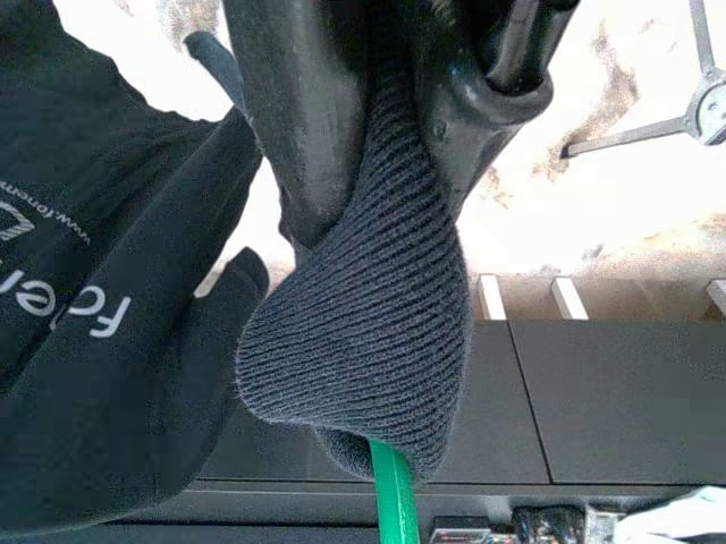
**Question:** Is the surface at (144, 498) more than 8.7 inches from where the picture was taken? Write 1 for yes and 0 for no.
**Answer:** 1

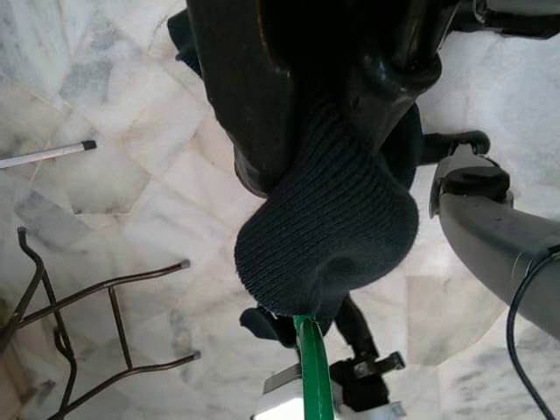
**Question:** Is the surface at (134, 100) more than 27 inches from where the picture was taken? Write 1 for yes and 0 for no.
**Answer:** 1

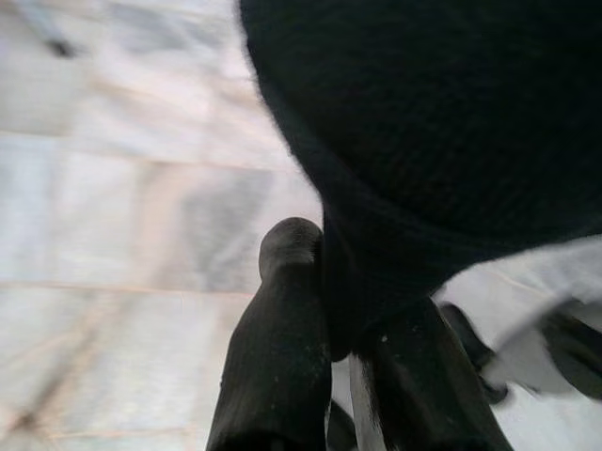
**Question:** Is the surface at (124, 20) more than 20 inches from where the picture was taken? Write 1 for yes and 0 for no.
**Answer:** 1

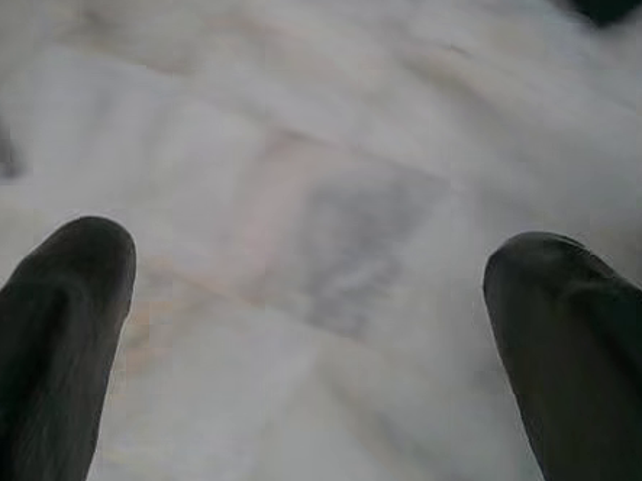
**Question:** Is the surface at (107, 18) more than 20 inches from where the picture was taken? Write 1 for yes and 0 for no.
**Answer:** 1

